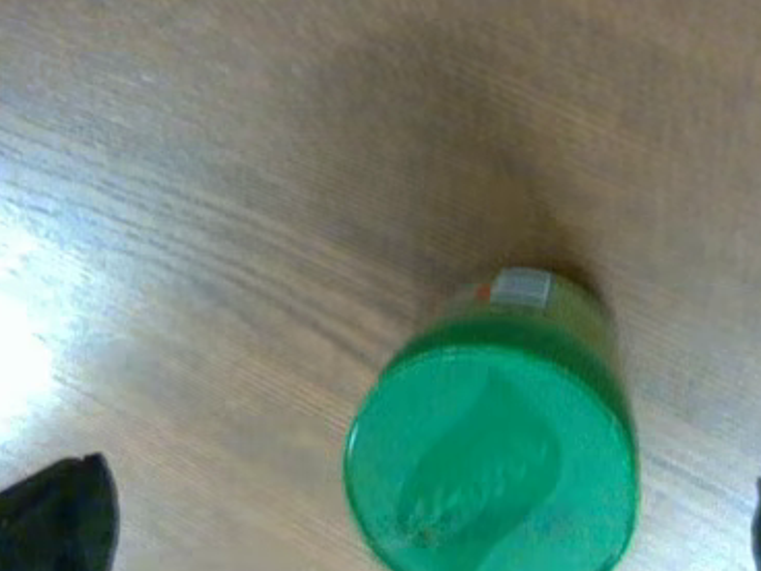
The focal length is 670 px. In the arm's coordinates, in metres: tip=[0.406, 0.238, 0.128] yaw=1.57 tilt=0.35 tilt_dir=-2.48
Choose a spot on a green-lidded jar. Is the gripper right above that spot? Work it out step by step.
Green-lidded jar: pixel (491, 445)
Spot straight below the gripper: (471, 380)
Offset right in the picture ≈ 0.005 m
Offset up in the picture ≈ -0.015 m
Picture right, in the arm's axes = (cos(yaw), sin(yaw)) = (cos(1.57), sin(1.57)) = (0.001, 1.000)
Picture up, in the arm's axes = (-sin(yaw), cos(yaw)) = (-1.000, 0.001)
Move = offset right × picture right + offset up × picture up = 0.005 × (0.001, 1.000) + (-0.015) × (-1.000, 0.001) = (0.015, 0.005) m
New position = tip + move = (0.406, 0.238) + (0.015, 0.005) = (0.421, 0.243) m
Length of the move = √(0.015² + 0.005²) = 0.016 m
Lined up (within 0.02 m)? 0.016 < 0.02, so yes
